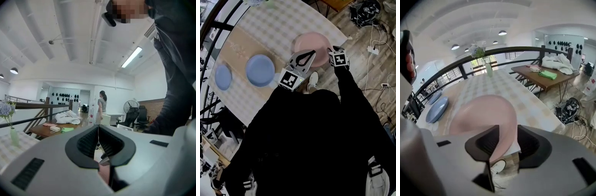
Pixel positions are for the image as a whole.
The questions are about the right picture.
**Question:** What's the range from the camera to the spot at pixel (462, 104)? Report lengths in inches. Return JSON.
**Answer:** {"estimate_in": 12.8}

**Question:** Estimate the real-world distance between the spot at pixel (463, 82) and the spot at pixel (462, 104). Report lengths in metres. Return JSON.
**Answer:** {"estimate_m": 0.436}

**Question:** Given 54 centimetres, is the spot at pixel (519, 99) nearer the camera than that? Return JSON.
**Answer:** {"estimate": true}

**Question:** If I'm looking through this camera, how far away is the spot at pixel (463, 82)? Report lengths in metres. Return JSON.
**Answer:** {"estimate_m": 0.645}

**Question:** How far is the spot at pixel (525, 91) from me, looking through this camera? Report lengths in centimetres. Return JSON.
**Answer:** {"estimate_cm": 27.1}

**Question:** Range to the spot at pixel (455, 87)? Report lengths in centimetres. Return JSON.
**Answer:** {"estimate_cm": 61.0}

